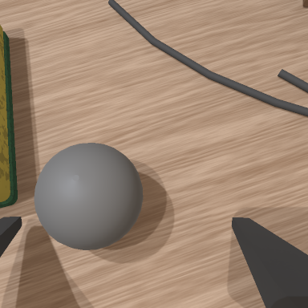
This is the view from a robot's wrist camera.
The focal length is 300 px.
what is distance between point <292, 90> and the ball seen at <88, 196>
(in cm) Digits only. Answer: 11.7
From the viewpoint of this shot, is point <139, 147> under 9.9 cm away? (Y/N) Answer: N
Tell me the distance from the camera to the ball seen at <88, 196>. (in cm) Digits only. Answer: 9.3
